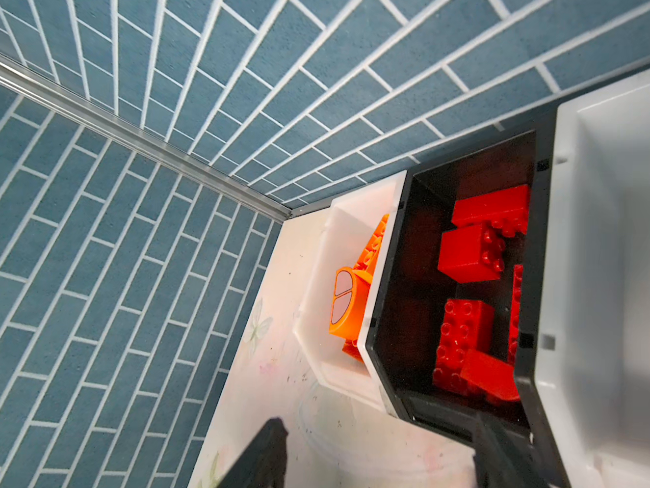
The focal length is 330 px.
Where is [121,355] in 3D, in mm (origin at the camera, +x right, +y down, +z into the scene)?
(-354, 184, 648)

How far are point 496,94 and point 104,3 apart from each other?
1.337 ft

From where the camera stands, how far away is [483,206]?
0.806 feet

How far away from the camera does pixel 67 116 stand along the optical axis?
624mm

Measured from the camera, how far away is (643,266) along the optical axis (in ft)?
0.551

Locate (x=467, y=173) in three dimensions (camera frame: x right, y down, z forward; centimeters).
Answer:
(10.8, -5.0, 23.6)

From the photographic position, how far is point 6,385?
1.899 ft

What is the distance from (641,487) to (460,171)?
18.8 centimetres

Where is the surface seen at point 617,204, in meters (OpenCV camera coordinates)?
(0.179, -0.023, 0.178)

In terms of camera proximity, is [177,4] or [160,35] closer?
[177,4]

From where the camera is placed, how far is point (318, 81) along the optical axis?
0.354 meters

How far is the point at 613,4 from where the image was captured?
18.4cm

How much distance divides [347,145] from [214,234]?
400mm

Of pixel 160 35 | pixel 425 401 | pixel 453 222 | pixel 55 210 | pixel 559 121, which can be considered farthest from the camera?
pixel 55 210

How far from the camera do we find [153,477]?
661mm

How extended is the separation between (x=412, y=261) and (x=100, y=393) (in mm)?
629

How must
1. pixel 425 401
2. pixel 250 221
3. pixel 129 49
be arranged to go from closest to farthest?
pixel 425 401 → pixel 129 49 → pixel 250 221

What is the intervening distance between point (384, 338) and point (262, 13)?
28.1 cm

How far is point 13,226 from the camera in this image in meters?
0.593

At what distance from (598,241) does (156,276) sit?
69.7 cm

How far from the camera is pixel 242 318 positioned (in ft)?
2.460

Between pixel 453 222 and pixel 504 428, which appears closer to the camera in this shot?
pixel 504 428
